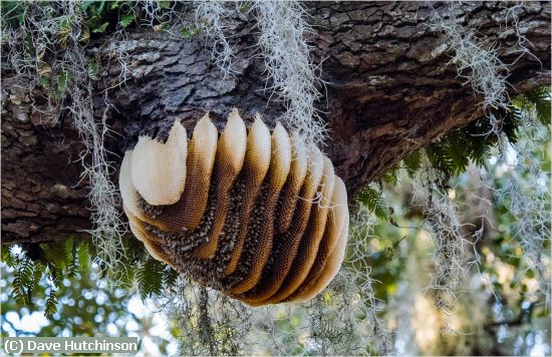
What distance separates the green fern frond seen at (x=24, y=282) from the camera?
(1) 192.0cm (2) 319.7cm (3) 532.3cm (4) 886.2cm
(1) 192.0cm

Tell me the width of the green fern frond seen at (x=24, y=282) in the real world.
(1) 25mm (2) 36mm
(2) 36mm

